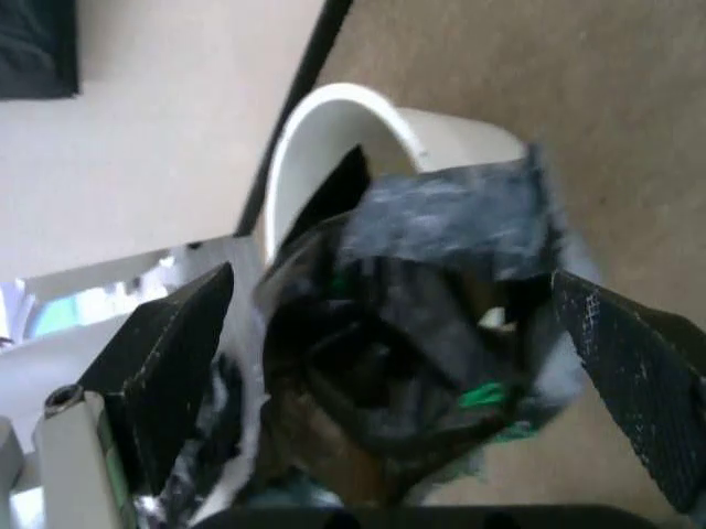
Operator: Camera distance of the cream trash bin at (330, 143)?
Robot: roughly 39.5 cm
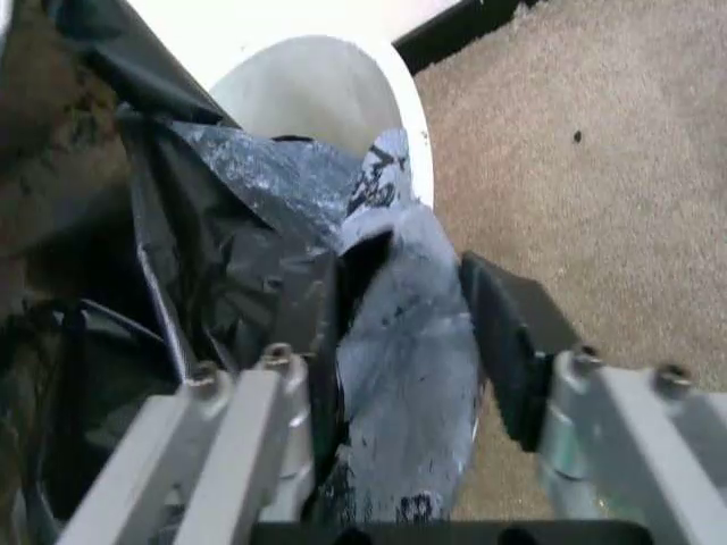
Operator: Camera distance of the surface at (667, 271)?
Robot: roughly 33.9 cm
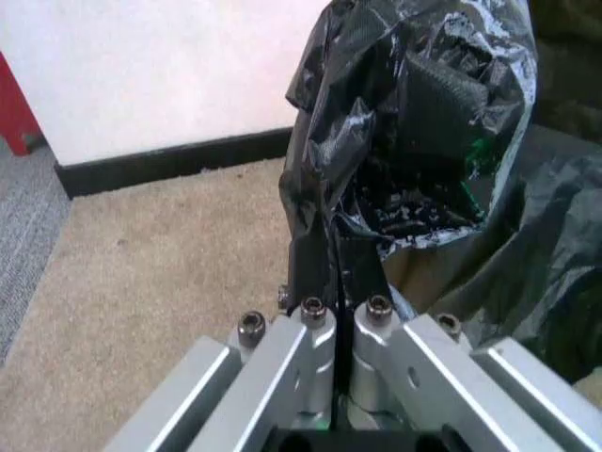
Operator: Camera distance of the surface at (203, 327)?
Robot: roughly 43.7 cm
